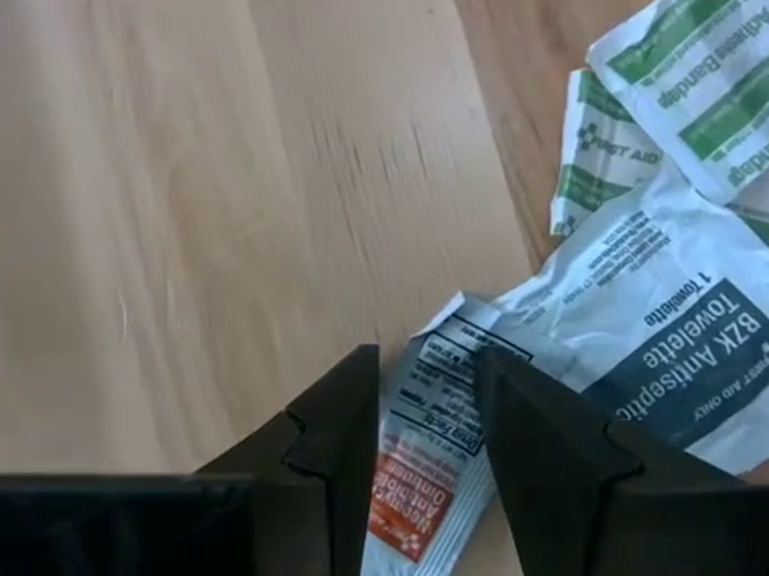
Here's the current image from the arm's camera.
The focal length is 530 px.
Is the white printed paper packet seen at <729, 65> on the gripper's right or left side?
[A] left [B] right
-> B
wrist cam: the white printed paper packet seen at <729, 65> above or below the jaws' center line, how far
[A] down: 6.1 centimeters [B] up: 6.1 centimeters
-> B
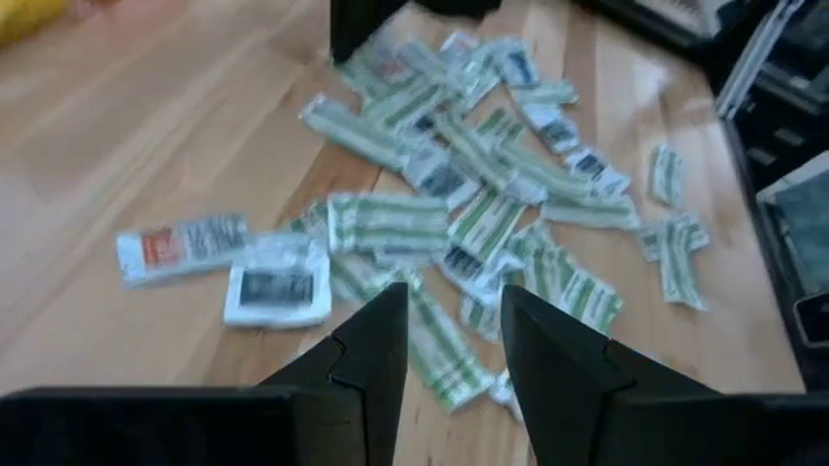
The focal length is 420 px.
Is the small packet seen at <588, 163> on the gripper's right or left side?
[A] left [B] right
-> B
